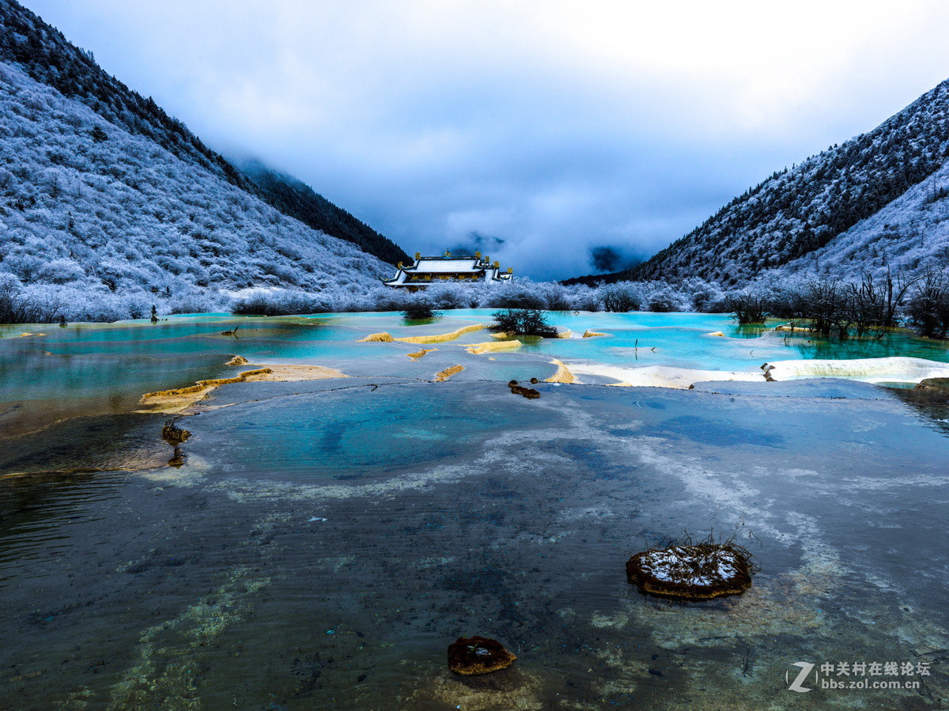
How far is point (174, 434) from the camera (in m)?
4.45
